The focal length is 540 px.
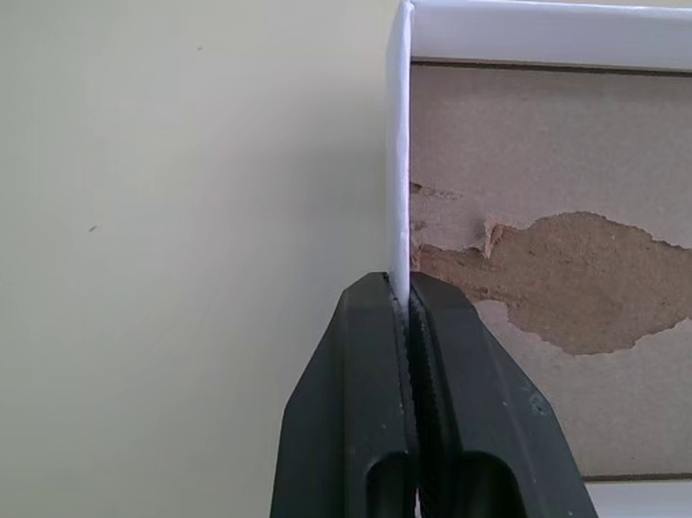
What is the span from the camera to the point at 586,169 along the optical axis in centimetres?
11.1

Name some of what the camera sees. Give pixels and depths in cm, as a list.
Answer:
- box [399,132]: 9.1 cm

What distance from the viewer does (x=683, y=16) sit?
0.323 feet

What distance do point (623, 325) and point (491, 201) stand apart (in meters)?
0.037

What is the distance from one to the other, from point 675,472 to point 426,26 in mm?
103

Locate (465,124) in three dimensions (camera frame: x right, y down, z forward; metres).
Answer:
(0.025, -0.028, 0.110)

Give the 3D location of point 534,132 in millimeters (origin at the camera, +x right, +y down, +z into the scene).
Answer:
(39, -26, 111)

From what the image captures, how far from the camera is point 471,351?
0.070m

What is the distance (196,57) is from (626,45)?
0.319ft

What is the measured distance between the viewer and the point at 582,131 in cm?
11.2

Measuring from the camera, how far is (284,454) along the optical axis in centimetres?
6.1

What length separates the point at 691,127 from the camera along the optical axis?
114 mm

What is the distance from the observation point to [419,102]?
4.35 inches

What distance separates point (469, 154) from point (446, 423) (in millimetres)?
64

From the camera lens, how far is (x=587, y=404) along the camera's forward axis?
0.357 ft
